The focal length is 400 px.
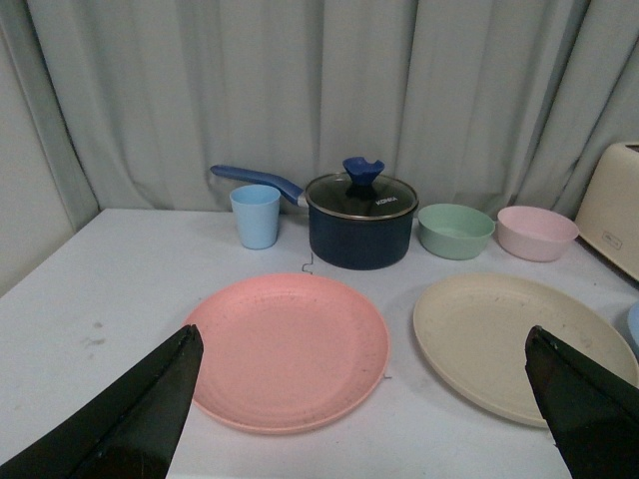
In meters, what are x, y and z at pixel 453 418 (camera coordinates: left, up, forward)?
(-0.127, -0.164, 0.374)

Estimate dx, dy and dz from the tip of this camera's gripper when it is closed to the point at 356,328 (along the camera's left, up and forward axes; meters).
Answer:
(-0.035, -0.076, 0.363)

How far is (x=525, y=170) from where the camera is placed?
0.67m

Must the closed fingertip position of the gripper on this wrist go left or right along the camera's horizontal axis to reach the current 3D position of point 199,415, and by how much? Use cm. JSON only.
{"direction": "left", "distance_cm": 12.3}

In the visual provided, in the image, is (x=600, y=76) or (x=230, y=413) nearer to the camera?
(x=230, y=413)

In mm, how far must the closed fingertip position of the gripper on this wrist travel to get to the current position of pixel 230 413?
308

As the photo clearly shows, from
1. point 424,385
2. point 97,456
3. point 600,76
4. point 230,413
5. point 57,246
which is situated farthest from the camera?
point 57,246

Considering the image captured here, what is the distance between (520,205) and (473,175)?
0.11 meters

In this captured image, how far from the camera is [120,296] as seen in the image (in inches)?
20.79

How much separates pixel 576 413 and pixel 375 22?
0.57 m

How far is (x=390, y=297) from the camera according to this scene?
1.752ft

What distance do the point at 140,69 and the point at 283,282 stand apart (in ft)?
1.25

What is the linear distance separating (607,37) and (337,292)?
50.3 centimetres

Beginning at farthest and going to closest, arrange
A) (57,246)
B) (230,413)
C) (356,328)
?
(57,246) → (356,328) → (230,413)

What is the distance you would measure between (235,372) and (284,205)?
14.27 inches

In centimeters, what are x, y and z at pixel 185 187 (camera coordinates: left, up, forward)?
(23.6, 10.3, 70.0)

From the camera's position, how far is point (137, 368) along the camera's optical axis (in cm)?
8.1

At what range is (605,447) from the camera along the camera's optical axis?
0.248 feet

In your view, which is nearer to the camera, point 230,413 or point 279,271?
point 230,413

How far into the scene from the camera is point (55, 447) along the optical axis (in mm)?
62

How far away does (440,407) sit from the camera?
0.39 m

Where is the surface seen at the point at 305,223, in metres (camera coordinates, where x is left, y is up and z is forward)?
(0.025, 0.040, 0.706)

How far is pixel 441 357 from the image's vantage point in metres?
0.43

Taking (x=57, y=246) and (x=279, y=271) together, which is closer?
(x=279, y=271)

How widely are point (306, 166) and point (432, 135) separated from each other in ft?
0.68

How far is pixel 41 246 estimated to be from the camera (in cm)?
60.0

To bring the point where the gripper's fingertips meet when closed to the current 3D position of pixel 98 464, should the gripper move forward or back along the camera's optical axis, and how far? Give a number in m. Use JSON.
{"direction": "back", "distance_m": 0.039}
